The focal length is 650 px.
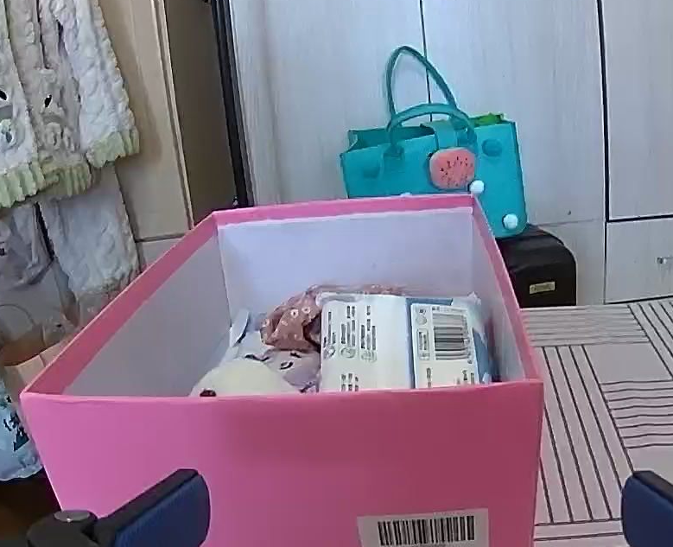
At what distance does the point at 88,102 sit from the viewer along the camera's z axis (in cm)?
114.5

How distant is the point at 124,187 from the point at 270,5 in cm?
50.8

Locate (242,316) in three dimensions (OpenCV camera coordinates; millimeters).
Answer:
(-76, 34, 518)

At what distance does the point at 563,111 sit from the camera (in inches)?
46.63

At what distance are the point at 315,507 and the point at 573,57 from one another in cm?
114.9

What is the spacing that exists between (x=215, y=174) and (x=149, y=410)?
1.309 m

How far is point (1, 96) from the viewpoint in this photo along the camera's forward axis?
925mm

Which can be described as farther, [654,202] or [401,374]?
[654,202]

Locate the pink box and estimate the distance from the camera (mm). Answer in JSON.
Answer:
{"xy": [320, 468], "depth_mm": 224}

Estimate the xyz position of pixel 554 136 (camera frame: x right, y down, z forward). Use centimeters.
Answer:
(42.1, -27.6, 120.3)

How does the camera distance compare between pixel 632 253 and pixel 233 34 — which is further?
pixel 632 253

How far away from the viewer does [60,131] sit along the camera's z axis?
1.095 metres

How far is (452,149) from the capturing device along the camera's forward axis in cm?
102.3

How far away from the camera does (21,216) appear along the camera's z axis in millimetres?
1305

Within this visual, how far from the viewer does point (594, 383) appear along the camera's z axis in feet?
1.326

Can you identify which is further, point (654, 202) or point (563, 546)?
point (654, 202)

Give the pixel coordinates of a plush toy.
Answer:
(246, 382)

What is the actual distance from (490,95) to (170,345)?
37.75 inches

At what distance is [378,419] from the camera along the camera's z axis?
0.701 ft
